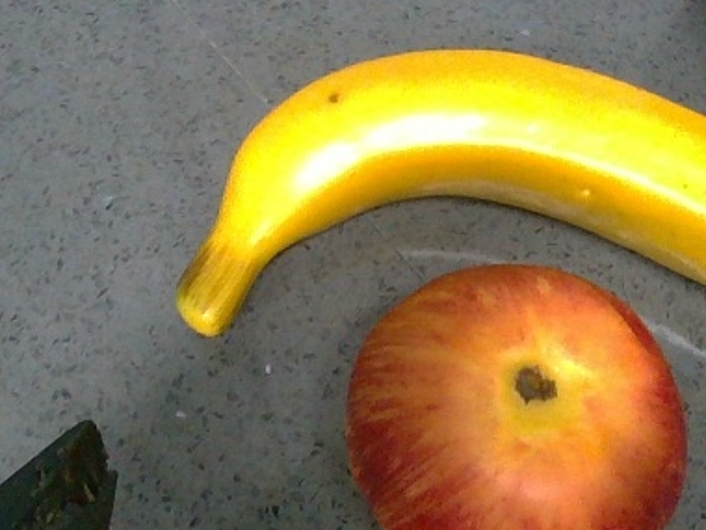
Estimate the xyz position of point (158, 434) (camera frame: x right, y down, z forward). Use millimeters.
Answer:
(-51, 45, 193)

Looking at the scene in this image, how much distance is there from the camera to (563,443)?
13.2 cm

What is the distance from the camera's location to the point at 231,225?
197mm

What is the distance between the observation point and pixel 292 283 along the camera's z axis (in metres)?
0.215

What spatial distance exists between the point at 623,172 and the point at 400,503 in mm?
108

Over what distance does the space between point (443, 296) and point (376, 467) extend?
0.037m

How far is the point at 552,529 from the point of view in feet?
0.424

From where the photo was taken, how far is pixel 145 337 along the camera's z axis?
0.205 metres

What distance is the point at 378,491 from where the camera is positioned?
14.2 centimetres

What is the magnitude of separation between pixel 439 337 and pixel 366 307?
0.070m

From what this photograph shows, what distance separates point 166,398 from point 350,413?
67 millimetres

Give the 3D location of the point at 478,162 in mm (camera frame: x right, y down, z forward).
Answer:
(34, -27, 201)

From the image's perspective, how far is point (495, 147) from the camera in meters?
0.198

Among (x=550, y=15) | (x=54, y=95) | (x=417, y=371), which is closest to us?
(x=417, y=371)

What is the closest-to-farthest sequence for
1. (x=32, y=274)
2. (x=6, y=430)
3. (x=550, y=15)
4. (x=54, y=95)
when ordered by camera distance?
(x=6, y=430) → (x=32, y=274) → (x=54, y=95) → (x=550, y=15)

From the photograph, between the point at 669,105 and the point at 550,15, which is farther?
the point at 550,15

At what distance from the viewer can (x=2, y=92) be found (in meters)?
0.243

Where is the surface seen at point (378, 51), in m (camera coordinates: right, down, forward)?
(0.008, -0.073, 0.254)

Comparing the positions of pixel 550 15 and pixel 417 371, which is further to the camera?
pixel 550 15

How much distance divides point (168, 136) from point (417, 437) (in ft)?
0.470

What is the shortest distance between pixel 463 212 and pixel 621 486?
0.110 meters

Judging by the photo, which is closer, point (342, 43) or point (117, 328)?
point (117, 328)

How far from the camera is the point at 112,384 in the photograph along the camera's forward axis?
199mm
